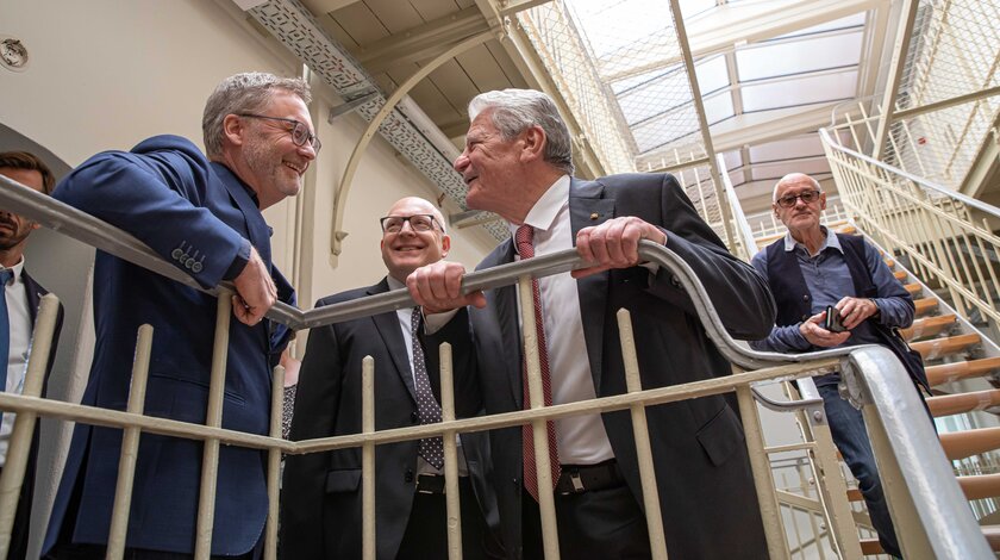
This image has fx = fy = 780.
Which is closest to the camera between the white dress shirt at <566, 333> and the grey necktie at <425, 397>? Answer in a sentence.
Of the white dress shirt at <566, 333> and the grey necktie at <425, 397>, the shallower in depth is the white dress shirt.

